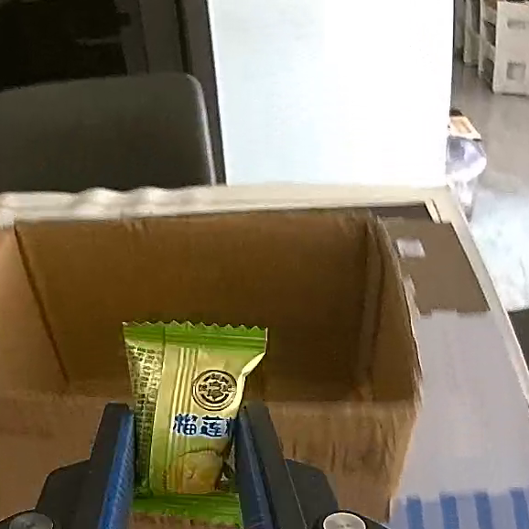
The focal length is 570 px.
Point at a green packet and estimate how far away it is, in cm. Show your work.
Position in the image: (188, 371)
Endpoints: (194, 324), (194, 496)
Size in the image = 496 − 324 = 172 px
Physical size ≈ 3.7 cm
Distance = focal length × physical size / size in the image = 570 × 3.7 / 172 = 12.3 cm
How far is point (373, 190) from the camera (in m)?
0.652
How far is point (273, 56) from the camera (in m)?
1.301
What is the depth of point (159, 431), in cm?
11.1
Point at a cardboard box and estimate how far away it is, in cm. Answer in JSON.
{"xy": [41, 358], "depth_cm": 39.1}
